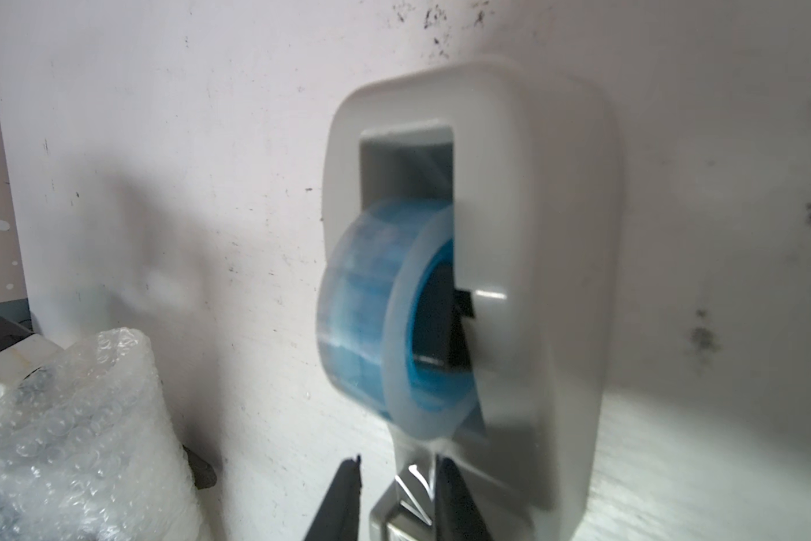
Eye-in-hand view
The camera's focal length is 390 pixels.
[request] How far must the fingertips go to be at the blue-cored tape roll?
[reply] 5.8 centimeters
